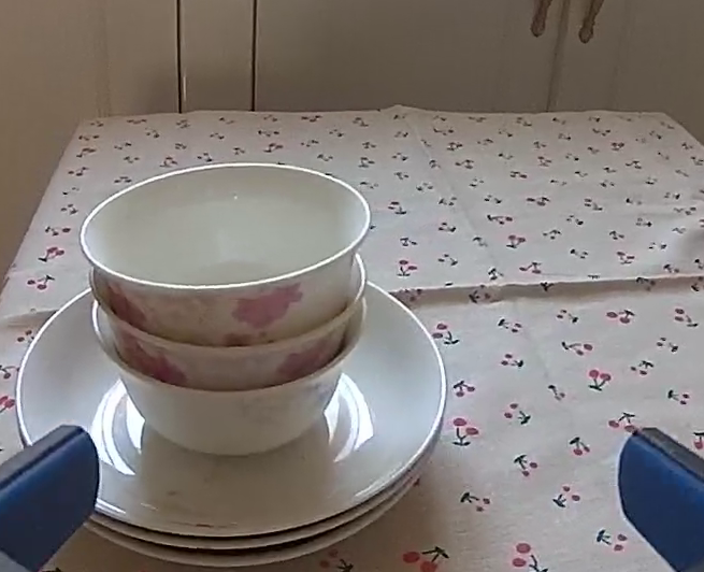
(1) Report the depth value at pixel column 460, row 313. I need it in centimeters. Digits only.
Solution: 45.4
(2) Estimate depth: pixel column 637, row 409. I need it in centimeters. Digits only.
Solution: 38.6
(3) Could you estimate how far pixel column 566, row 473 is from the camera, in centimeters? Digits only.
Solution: 34.8
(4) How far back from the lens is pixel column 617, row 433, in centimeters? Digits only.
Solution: 36.9
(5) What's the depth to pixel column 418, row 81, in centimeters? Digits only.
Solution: 95.3
